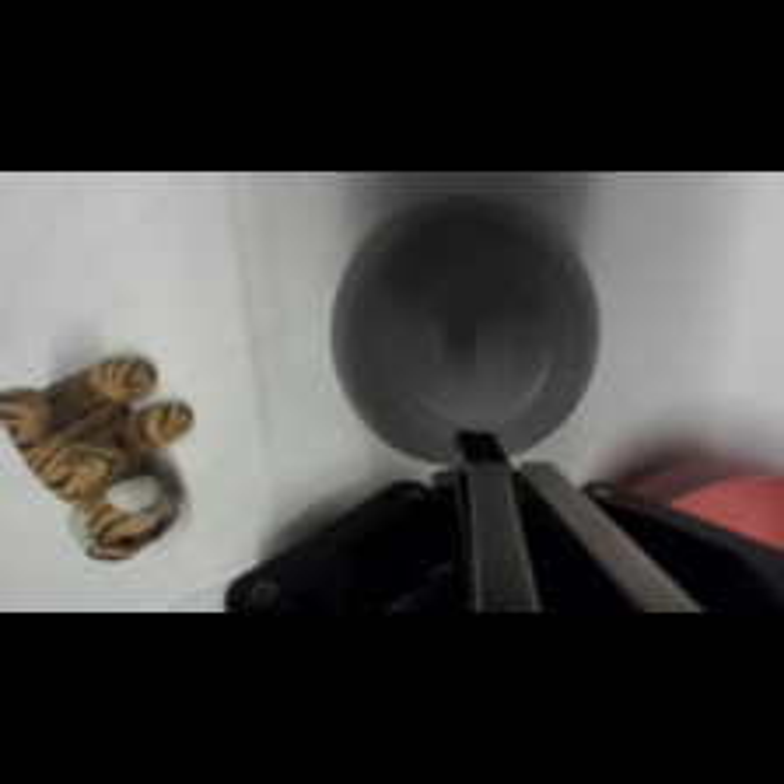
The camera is 11.3 inches above the work surface.
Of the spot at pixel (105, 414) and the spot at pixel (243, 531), the spot at pixel (243, 531) is lower.
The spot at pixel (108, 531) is 2.1 inches above the work surface.
